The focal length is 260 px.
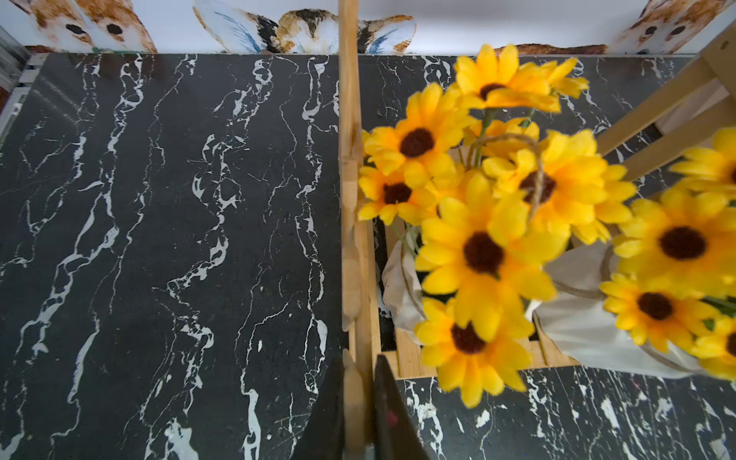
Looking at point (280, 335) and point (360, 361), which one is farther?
point (280, 335)

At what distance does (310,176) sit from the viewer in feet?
0.937

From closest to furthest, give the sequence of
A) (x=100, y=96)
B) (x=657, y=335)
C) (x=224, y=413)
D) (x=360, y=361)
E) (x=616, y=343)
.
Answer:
(x=360, y=361), (x=657, y=335), (x=616, y=343), (x=224, y=413), (x=100, y=96)

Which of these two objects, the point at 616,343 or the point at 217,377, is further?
the point at 217,377

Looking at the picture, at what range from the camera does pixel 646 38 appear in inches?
16.01

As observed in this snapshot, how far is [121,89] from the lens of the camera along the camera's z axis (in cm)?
31.5

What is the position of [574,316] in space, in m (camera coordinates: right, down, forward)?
(0.158, 0.064, 0.189)

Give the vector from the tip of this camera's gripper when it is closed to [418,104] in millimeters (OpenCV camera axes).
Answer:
(24, -97, 11)

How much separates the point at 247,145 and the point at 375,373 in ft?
0.931

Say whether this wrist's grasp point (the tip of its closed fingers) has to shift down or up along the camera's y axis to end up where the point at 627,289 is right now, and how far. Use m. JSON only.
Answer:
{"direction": "up", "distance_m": 0.020}

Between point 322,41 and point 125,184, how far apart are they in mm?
301

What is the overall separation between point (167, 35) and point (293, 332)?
40.6 cm

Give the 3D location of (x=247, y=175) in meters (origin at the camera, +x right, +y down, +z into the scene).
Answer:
(-0.124, -0.050, 0.282)

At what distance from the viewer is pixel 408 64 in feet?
1.177

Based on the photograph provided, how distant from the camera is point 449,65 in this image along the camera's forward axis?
364mm

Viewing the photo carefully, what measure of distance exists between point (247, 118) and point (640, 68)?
0.570m

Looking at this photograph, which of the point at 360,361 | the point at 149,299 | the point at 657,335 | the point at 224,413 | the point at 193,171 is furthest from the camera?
the point at 193,171

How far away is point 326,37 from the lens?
367mm

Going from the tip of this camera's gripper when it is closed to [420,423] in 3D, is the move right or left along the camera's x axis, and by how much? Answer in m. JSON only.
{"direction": "right", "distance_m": 0.049}

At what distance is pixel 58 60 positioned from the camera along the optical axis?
0.325 m

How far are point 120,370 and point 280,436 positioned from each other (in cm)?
14.1

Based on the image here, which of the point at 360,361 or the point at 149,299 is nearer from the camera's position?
the point at 360,361

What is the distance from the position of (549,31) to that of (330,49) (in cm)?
32.8

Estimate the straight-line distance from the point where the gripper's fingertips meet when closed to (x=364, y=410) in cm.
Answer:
2.2

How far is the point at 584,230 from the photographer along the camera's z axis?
97mm

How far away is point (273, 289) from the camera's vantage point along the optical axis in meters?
0.241

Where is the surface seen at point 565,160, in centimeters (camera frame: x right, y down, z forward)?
(7.7, -2.2, 9.6)
